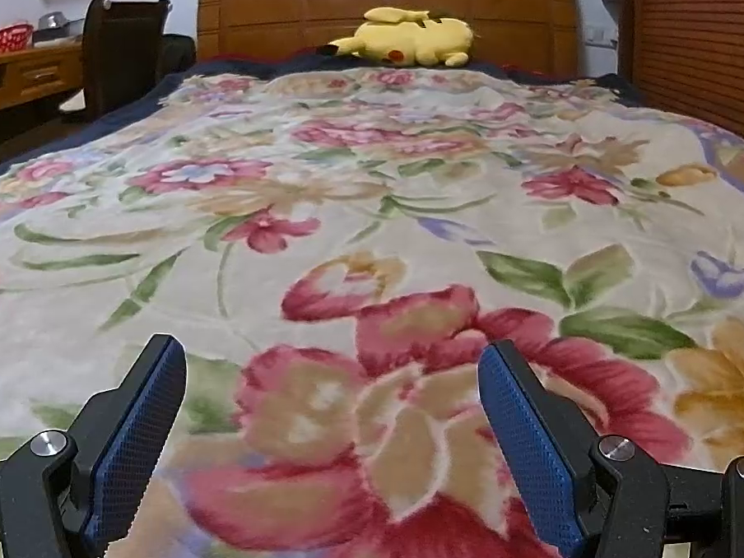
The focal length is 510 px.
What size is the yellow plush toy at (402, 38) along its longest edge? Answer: 39 centimetres
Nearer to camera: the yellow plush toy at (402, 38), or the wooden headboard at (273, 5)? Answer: the yellow plush toy
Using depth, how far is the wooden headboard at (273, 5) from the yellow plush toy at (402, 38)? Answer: 57 centimetres
